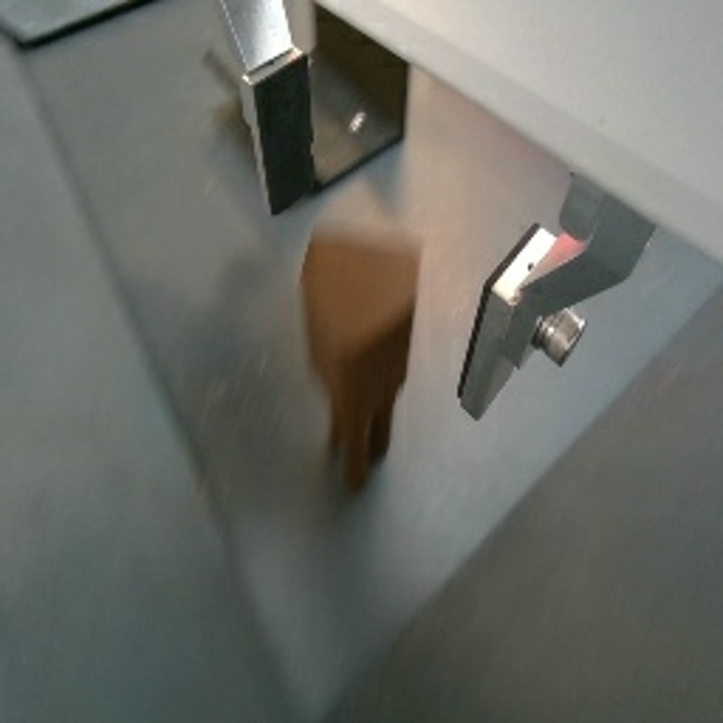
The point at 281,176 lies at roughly one hundred forty-four millimetres from the camera.
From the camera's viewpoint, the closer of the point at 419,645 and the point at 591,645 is the point at 591,645.
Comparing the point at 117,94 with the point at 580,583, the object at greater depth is the point at 117,94.
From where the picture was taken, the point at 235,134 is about three hundred fifty-two millimetres away.
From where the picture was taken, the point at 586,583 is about one hundred fifty-six millimetres away.
